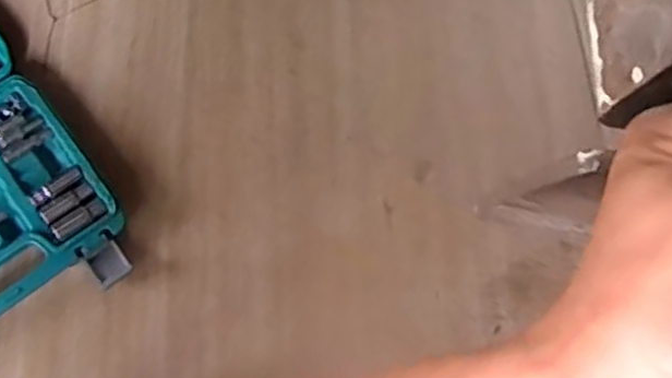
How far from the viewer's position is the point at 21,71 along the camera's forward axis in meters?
0.662

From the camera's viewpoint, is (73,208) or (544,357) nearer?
(544,357)

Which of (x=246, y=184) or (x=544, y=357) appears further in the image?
(x=246, y=184)

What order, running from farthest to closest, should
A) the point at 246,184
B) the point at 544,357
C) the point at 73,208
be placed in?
the point at 246,184 → the point at 73,208 → the point at 544,357

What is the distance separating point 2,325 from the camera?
23.09 inches

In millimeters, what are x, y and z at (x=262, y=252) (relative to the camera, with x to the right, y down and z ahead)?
(-68, 57, 652)

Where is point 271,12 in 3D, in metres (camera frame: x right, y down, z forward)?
(-0.067, -0.182, 0.734)

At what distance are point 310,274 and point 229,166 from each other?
0.125m

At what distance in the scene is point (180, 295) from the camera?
0.627 metres

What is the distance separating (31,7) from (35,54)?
2.09 inches

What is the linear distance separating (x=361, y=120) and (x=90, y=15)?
0.296m

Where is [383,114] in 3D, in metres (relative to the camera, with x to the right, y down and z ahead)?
(0.044, -0.075, 0.727)

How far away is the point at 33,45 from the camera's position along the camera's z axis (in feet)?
2.195

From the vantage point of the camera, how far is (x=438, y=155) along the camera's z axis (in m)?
0.718

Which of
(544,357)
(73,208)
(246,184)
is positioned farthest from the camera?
(246,184)

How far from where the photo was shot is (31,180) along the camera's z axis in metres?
0.619

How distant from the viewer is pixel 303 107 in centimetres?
71.0

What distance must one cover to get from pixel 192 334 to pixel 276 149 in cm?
19.0

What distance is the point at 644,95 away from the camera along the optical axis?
0.840ft

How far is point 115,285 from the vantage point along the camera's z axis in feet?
2.010

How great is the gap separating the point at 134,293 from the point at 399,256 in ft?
0.772

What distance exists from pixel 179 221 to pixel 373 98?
23.1cm
